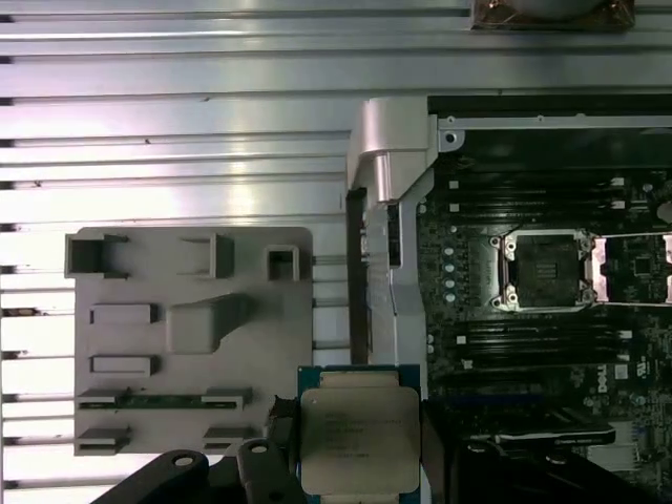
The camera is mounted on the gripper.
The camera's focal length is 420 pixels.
Tell me how far it is between the grey fixture tray at pixel <193, 324> and the motherboard socket at pixel <546, 270>. Give it in centimeters. Digits only.
30.7
distance from pixel <639, 112> to pixel <401, 30>? Give it in centimeters. Digits only.
24.2
In this image, which is closer: pixel <401, 30> or the grey fixture tray at pixel <193, 324>?
grey fixture tray at pixel <193, 324>
Would you say pixel <639, 112> is behind pixel <364, 341>, depth-wise, from the camera's view? (Y/N)
N
What's the depth to the motherboard socket at pixel <546, 270>? Give it in centimeters. Digits only.
37.6
Range to pixel <78, 27>? Give it in centimeters. Digits only.
39.2
Estimate the camera's range to pixel <113, 460>. Give it in centimeters. Digits only.
38.3
distance from camera to pixel <170, 284>? Give it in centimeters. Digits only.
38.1
